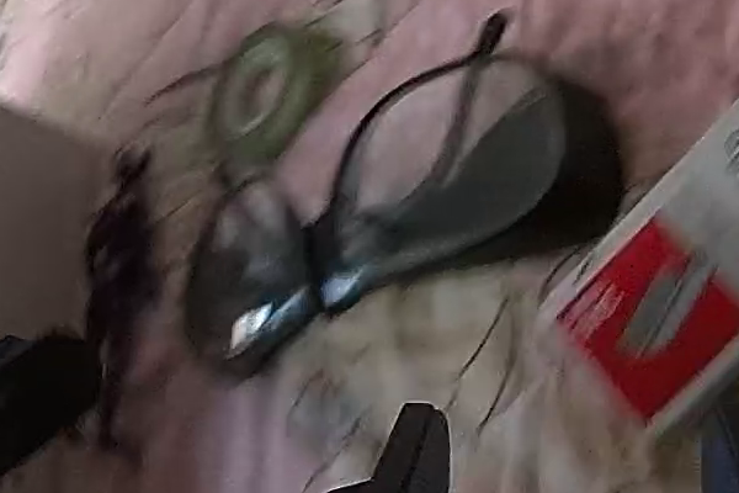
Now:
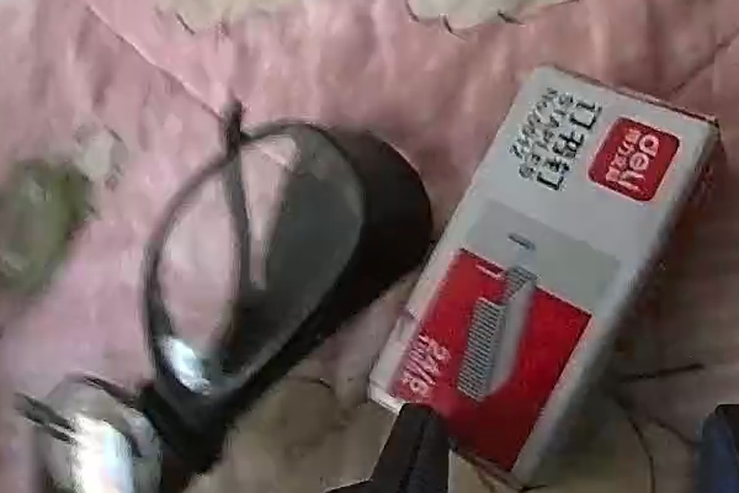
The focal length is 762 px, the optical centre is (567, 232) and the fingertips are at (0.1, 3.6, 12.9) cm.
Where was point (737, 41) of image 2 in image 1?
out of view
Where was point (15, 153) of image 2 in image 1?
[237, 27]
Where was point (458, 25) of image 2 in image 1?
out of view
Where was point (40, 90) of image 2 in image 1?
out of view
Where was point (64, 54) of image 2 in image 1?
out of view
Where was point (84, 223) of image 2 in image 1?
[340, 76]
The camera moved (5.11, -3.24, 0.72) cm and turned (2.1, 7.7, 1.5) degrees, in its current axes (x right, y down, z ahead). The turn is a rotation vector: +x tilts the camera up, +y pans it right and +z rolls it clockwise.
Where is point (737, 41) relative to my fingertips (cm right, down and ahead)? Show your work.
Same point in image 1: out of view, so can't triangulate
Depth ≈ 14.4 cm
Right of the camera ≈ 3.3 cm
Down from the camera ≈ -3.8 cm
From the fingertips = (right, down, depth) − fingertips = (3.3, -3.8, 14.4) − (0.1, 3.6, 12.9) = (3.2, -7.4, 1.5) cm
Is that point where the fingertips would close? no
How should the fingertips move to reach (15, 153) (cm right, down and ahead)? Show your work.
Same point in image 1: (237, 27)
Lens distortion: significant, but it mostly cancels in the depth
Corrected for the turn = (237, 27) rotated by (-2.1, -7.7, -1.5) degrees = (106, 54)
Shift in y = 54 − 153 = -99 px
Pixels from centre = 54 − 232 = -178 px
Depth = (focal length × move down − pixels from centre × move ahead) ÷ shift = (762 × (-3.24) − (-178) × 0.72) ÷ (-99) = (-2468.88 − (-128.16)) ÷ (-99) = -2340.72 ÷ (-99) = 23.6 cm
Right of the camera ≈ -21.3 cm
Down from the camera ≈ -3.1 cm
From the fingertips = (right, down, depth) − fingertips = (-21.3, -3.1, 23.6) − (0.1, 3.6, 12.9) = (-21.4, -6.7, 10.7) cm
Is that point where the fingertips would close? no
